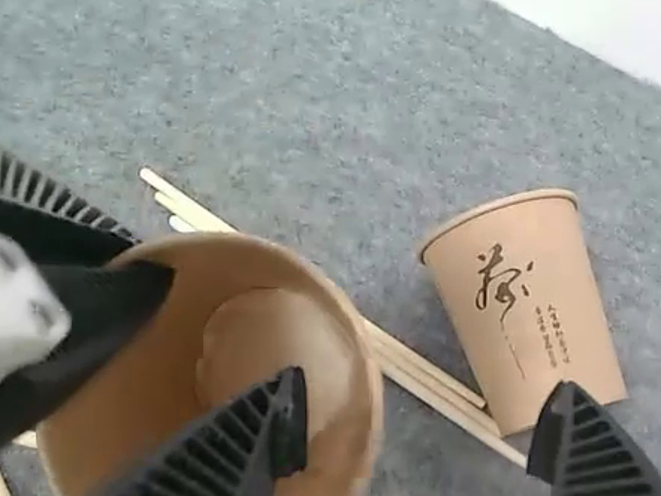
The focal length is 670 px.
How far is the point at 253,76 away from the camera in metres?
0.383

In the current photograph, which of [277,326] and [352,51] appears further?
[352,51]

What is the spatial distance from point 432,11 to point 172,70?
0.549ft

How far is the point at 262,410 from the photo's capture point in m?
0.122

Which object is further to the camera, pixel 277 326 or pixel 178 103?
pixel 178 103

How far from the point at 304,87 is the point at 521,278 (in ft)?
0.598

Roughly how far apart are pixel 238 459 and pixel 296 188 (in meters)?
0.246

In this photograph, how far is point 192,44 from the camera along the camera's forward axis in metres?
0.391

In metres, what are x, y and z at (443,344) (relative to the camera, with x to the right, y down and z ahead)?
(0.052, 0.045, 0.310)

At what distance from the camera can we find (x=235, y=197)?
0.338 meters

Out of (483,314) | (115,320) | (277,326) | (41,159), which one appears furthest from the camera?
(41,159)

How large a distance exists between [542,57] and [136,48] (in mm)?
239

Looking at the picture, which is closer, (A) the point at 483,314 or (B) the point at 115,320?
(B) the point at 115,320

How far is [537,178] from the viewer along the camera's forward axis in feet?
1.173

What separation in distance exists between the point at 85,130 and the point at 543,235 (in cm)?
23.0

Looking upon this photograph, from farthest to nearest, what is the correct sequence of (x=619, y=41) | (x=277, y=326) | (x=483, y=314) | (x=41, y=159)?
(x=619, y=41)
(x=41, y=159)
(x=483, y=314)
(x=277, y=326)

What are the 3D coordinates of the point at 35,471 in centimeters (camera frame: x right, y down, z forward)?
(-11.4, 8.7, 26.6)

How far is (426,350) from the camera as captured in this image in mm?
307

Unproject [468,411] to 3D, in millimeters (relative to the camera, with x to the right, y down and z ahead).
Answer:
(59, 70, 286)

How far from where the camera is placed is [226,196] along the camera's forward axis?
13.32 inches

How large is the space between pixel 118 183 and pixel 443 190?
16.2 cm

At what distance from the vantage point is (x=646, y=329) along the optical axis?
1.027ft

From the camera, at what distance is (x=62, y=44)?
14.97 inches
